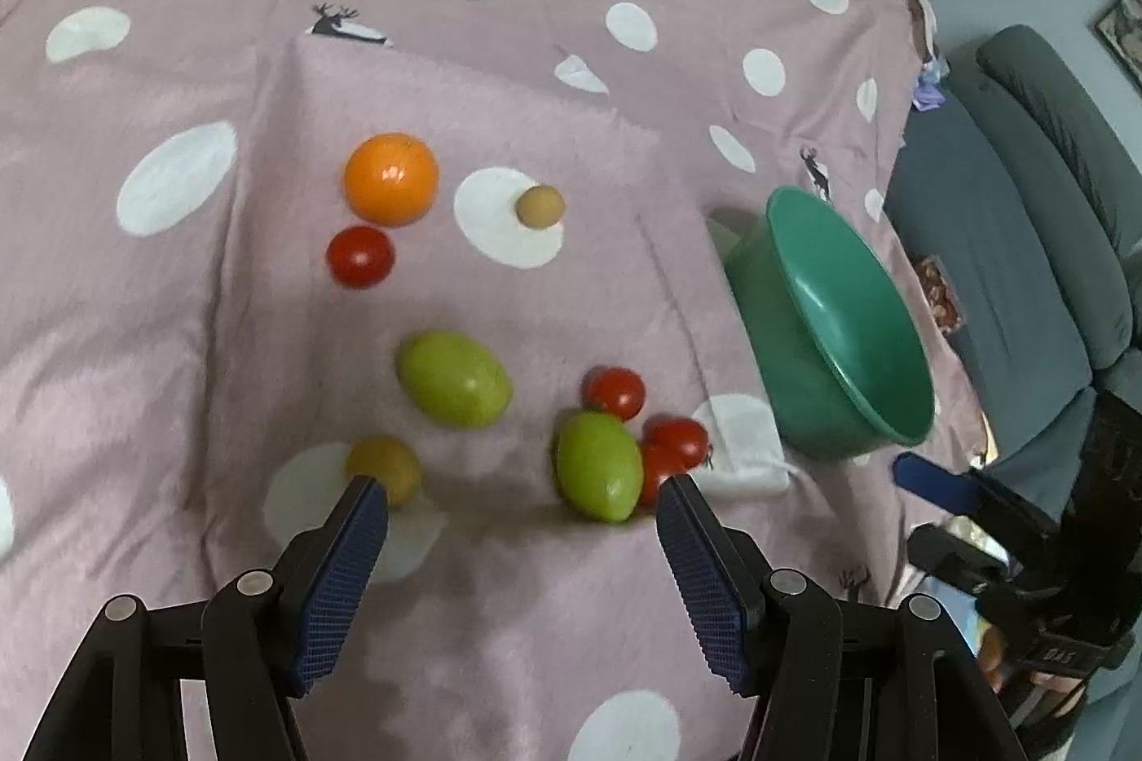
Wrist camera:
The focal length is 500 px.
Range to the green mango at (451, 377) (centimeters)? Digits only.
19.1
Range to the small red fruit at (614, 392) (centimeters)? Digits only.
23.3
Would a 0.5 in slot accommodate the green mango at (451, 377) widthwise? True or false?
false
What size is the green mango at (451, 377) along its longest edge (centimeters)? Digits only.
4.9
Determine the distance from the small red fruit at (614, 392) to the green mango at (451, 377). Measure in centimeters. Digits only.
8.2
